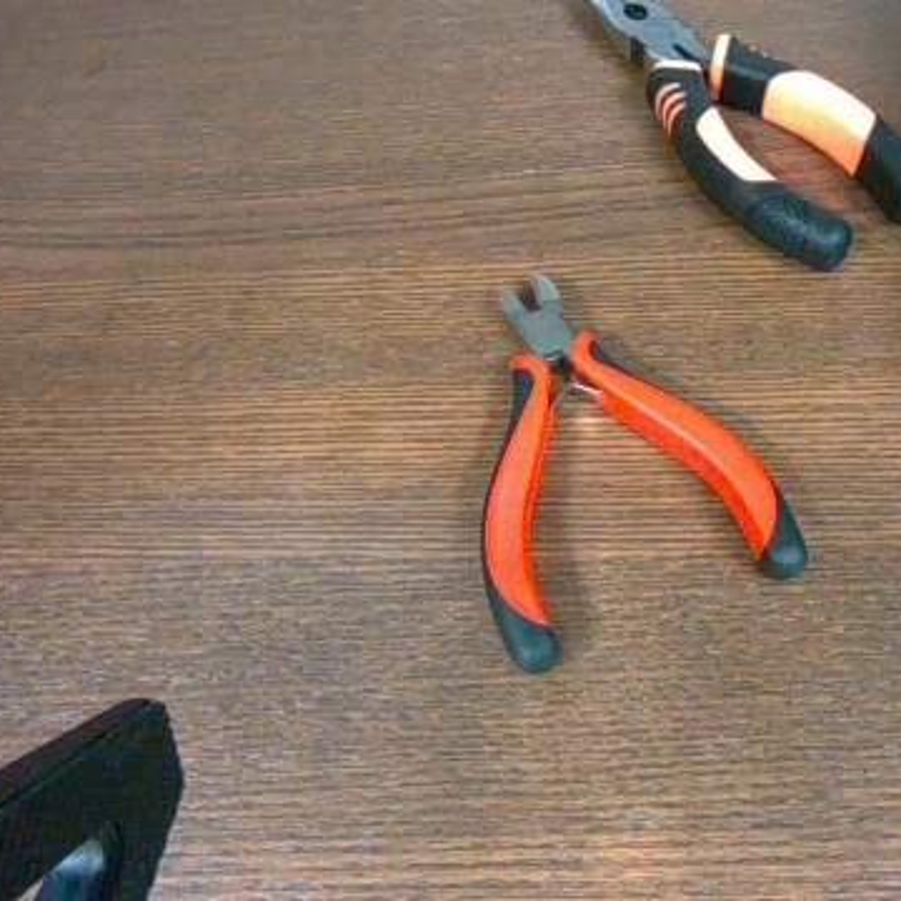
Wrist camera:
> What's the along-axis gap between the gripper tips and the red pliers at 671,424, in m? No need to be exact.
Approximately 0.11 meters.
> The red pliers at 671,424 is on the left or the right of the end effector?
Right.
